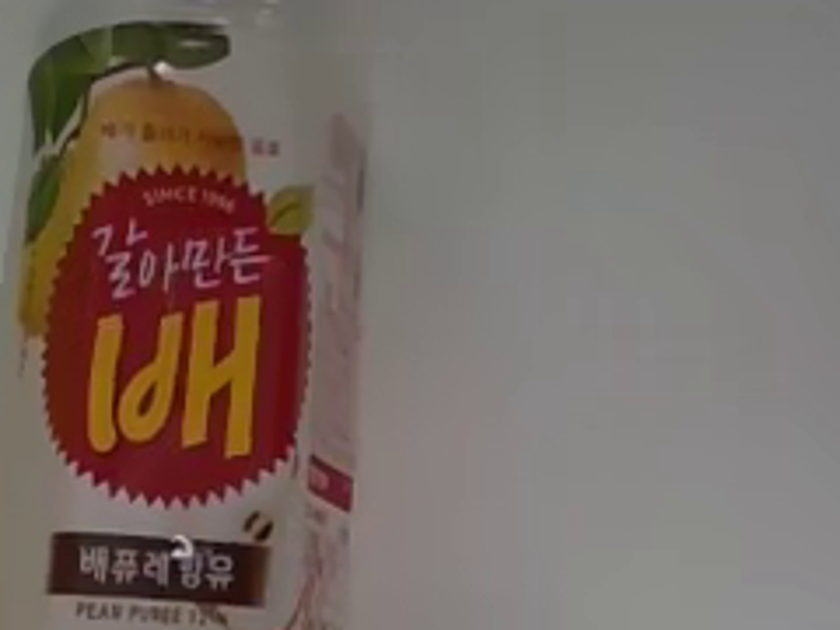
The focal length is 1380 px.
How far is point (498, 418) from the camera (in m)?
0.26
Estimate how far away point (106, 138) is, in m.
0.24
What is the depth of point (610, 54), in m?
0.27
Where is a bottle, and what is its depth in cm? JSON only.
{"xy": [155, 610], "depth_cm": 21.8}
